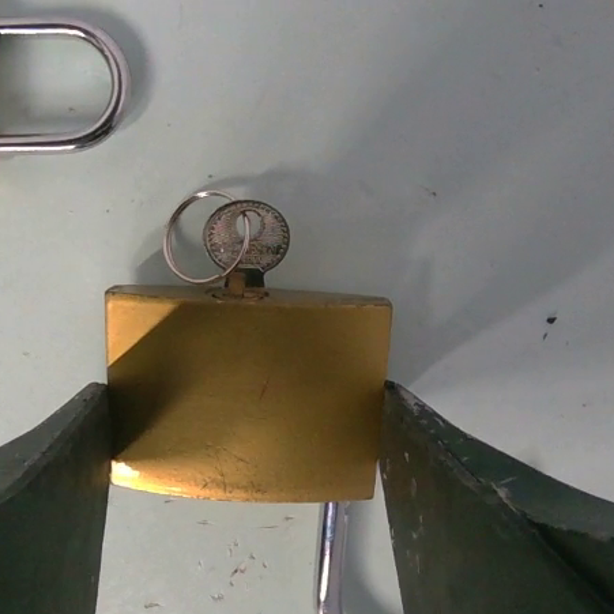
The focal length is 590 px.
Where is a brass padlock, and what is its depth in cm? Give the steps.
Pixel: (247, 368)
Edges: (239, 500), (253, 205)
Apparent size = sqrt((253 - 239)^2 + (500 - 205)^2) = 295 px
Actual size ≈ 7.0 cm
Distance = focal length * actual size / apparent size = 590 * 7.0 / 295 = 14.0 cm
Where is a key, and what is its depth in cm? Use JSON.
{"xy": [245, 240], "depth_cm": 13.8}
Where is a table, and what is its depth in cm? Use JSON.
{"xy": [553, 165], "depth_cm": 13.9}
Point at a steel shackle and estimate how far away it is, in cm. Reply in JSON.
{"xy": [330, 587], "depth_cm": 16.8}
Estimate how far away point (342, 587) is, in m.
0.168
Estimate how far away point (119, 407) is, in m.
0.137
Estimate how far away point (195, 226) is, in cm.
14.4
